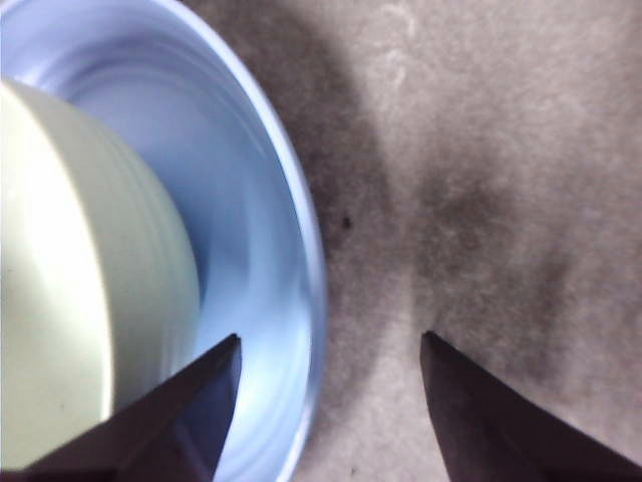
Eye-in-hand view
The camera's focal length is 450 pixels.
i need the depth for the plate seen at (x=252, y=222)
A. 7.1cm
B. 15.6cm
B
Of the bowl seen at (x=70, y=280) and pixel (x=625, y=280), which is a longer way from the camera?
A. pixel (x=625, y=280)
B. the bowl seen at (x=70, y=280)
B
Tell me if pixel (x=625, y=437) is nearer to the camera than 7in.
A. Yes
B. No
A
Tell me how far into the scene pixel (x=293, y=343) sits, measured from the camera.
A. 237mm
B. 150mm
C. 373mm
B
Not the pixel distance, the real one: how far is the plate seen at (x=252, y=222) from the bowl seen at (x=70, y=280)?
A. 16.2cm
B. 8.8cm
B
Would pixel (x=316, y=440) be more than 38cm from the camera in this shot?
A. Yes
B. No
B
